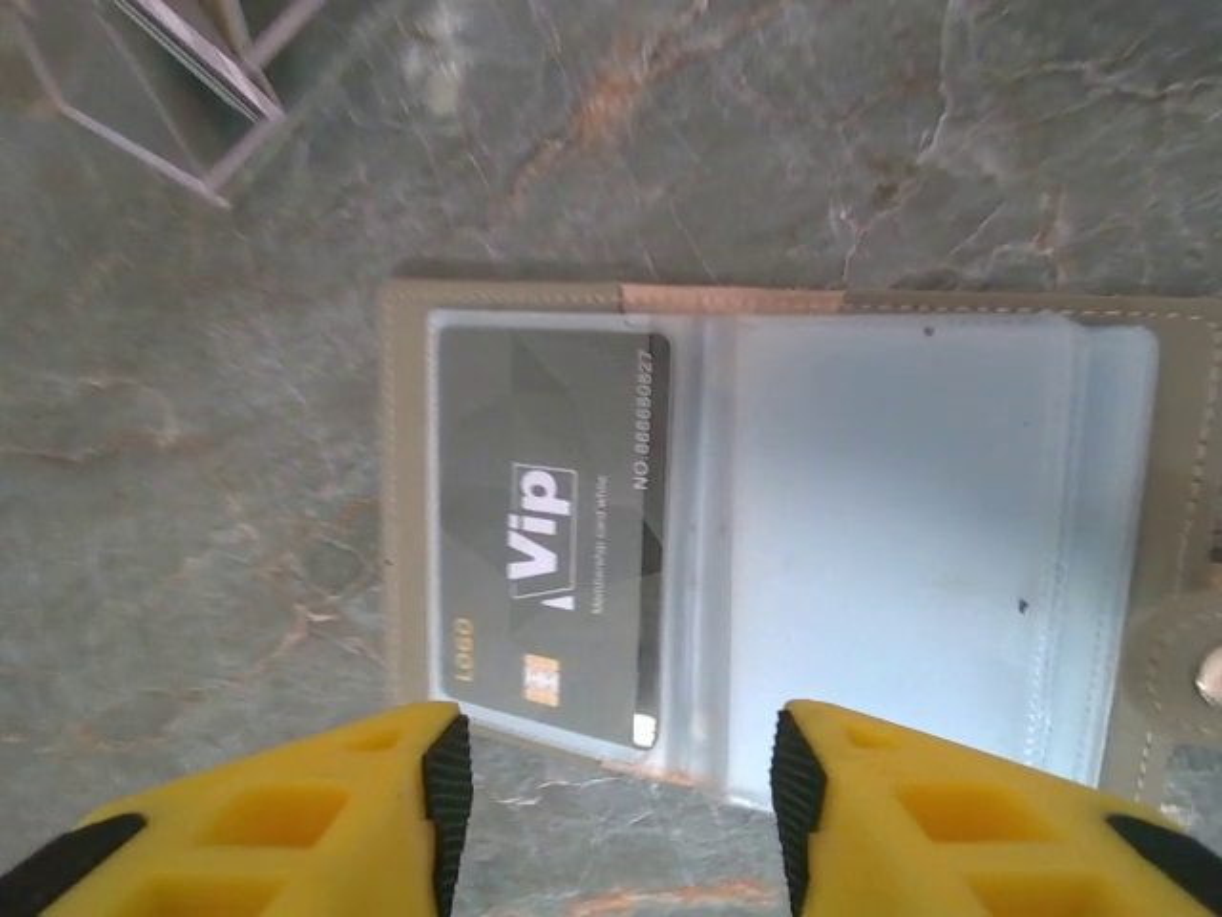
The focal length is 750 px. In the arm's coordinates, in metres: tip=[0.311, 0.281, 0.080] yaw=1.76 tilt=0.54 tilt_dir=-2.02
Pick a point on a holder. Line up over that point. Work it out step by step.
Holder: pixel (925, 514)
Where the gripper would land: (742, 602)
Error right in the picture ~ 0.031 m
Error up in the picture ~ 0.019 m
Picture right, in the arm's axes = (cos(yaw), sin(yaw)) = (cos(1.76), sin(1.76)) = (-0.188, 0.982)
Picture up, in the arm's axes = (-sin(yaw), cos(yaw)) = (-0.982, -0.188)
Move = error right * picture right + error up * picture up = 0.031 * (-0.188, 0.982) + 0.019 * (-0.982, -0.188) = (-0.024, 0.027) m
New position = tip + move = (0.311, 0.281) + (-0.024, 0.027) = (0.287, 0.308) m
Distance to move = sqrt((-0.024)**2 + 0.027**2) = 0.036 m
Lined up to begin with (within 0.02 m)? 0.036 >= 0.02, so no
